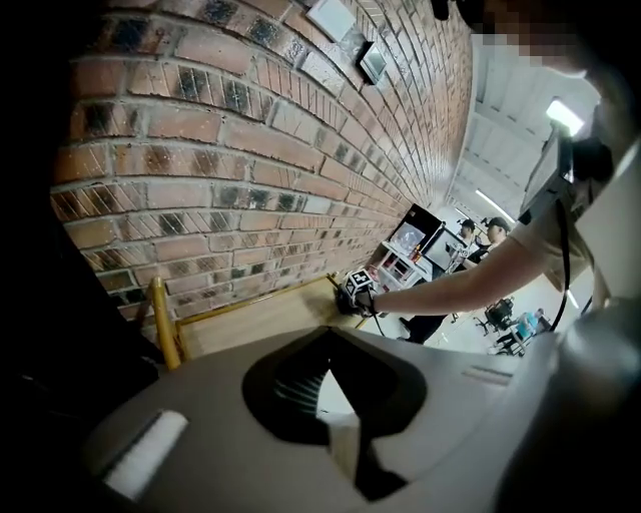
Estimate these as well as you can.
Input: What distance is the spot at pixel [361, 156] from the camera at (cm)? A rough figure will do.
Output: 43cm
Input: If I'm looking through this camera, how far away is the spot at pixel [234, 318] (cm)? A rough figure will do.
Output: 39cm
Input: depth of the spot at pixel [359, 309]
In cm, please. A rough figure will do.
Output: 53cm
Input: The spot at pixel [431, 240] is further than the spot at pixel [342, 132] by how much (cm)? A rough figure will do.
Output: 128cm
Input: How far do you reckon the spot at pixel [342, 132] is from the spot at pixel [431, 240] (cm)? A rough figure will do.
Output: 182cm
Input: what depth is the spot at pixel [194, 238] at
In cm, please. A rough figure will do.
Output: 26cm
